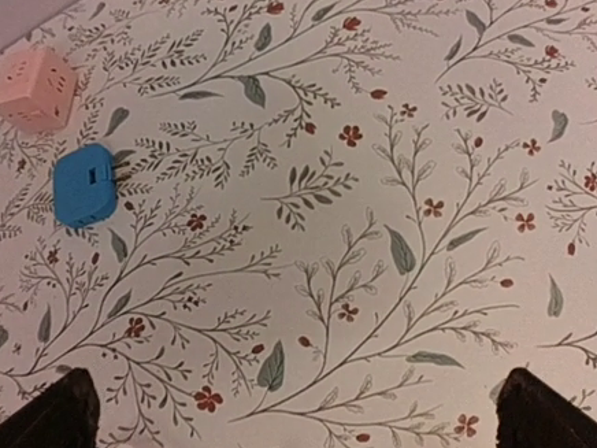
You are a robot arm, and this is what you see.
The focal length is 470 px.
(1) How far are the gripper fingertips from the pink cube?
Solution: 14.8 in
